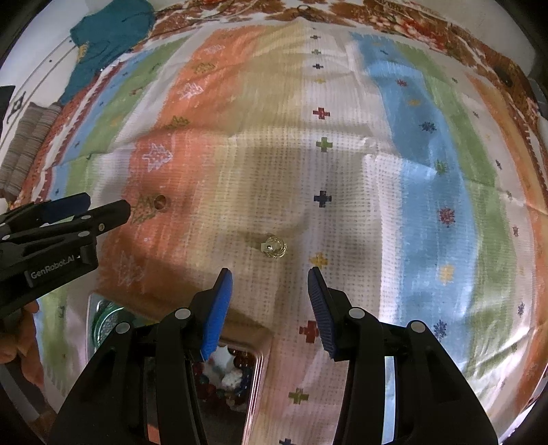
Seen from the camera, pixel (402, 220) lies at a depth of 171 millimetres.
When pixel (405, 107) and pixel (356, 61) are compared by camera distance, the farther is pixel (356, 61).
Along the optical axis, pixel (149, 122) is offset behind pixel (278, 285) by 77 millimetres.
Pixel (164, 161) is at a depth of 216 millimetres.
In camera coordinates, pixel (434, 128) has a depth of 190 millimetres.
